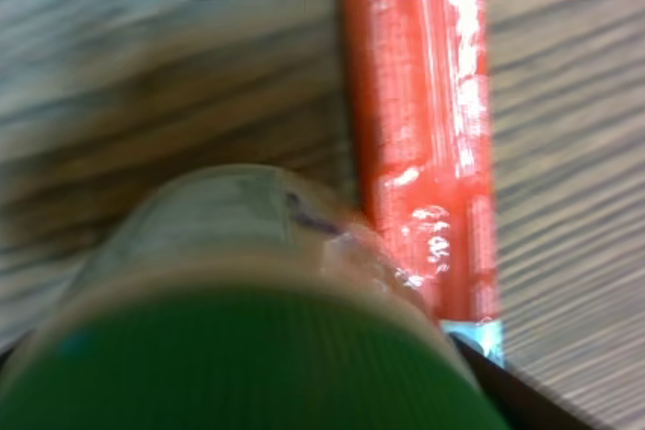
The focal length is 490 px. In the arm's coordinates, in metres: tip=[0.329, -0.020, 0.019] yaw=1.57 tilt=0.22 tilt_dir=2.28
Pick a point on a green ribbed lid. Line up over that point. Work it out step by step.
Green ribbed lid: at (217, 367)
Going straight down, the gripper lands at: (234, 290)
Error right in the image ≈ -0.009 m
Error up in the image ≈ 0.026 m, ignoring height (the point only appears below the landing spot because of the viewpoint)
Image right, in the arm's axes = (cos(yaw), sin(yaw)) = (cos(1.57), sin(1.57)) = (0.001, 1.000)
Image up, in the arm's axes = (-sin(yaw), cos(yaw)) = (-1.000, 0.001)
Move = error right × image right + error up × image up = -0.009 × (0.001, 1.000) + 0.026 × (-1.000, 0.001) = (-0.026, -0.009) m
Goal = tip + move = (0.329, -0.020) + (-0.026, -0.009) = (0.303, -0.029) m
Length of the move = √((-0.026)² + (-0.009)²) = 0.028 m
Lined up already (within 0.02 m)? 0.028 ≥ 0.02, so no
